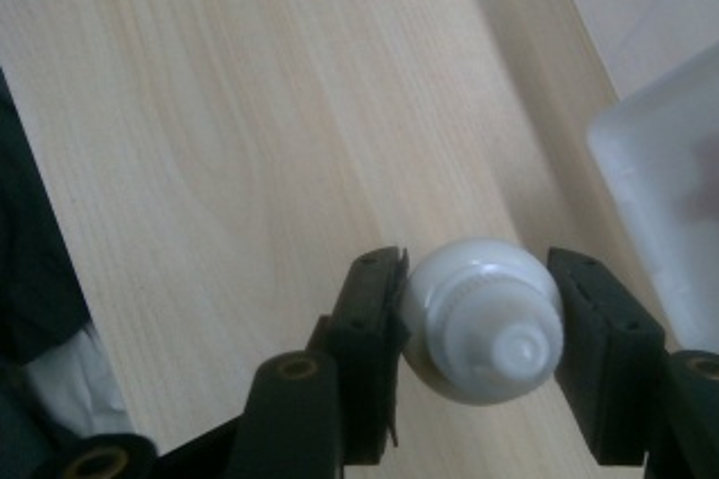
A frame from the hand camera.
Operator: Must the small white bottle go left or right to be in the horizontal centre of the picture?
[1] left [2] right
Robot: [1] left
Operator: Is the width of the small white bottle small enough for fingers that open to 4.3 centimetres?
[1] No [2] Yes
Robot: [2] Yes
